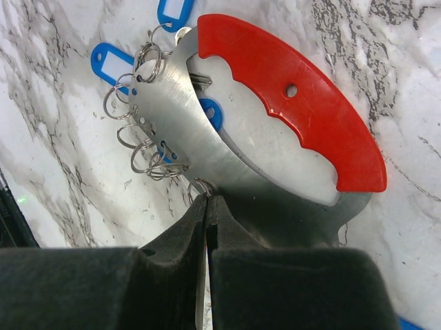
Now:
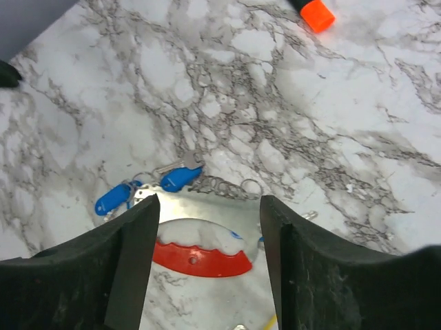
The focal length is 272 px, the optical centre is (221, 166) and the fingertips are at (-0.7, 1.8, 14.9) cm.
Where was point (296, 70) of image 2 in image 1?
out of view
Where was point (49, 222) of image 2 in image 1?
[81, 136]
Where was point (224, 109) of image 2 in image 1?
out of view
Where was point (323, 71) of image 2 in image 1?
out of view
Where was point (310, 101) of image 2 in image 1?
out of view
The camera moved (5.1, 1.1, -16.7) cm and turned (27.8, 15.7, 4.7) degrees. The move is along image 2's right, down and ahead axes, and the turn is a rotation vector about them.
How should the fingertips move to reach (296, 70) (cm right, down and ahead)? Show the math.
In image 1: out of view, so can't triangulate
Depth ≈ 30.9 cm
Right of the camera = (x − centre x) × depth ÷ focal length = (296 − 221) × 30.9 ÷ 272 = 8.5 cm
Down from the camera = (y − centre y) × depth ÷ focal length = (70 − 166) × 30.9 ÷ 272 = -10.9 cm
From the fingertips = (right, down, depth) − fingertips = (8.5, -10.9, 30.9) − (-0.7, 1.8, 14.9) = (9.2, -12.7, 16.0) cm
Between the fingers? no
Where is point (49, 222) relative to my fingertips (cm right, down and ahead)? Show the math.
In image 1: (81, 136)
Lens distortion: small
Corrected for the turn = (81, 136) rotated by (-27.8, -15.7, -4.7) degrees = (-49, 303)
Parallax in x = -49 − 49 = -98 px
Pixels from centre = -49 − 221 = -270 px
Depth = (focal length × move right − pixels from centre × move ahead) ÷ parallax = (272 × 5.1 − (-270) × (-16.7)) ÷ (-98) = (1387.2 − 4509) ÷ (-98) = -3121.8 ÷ (-98) = 31.9 cm
Right of the camera ≈ -20.4 cm
Down from the camera ≈ 6.7 cm
From the fingertips = (right, down, depth) − fingertips = (-20.4, 6.7, 31.9) − (-0.7, 1.8, 14.9) = (-19.7, 4.9, 17.0) cm
Between the fingers? no
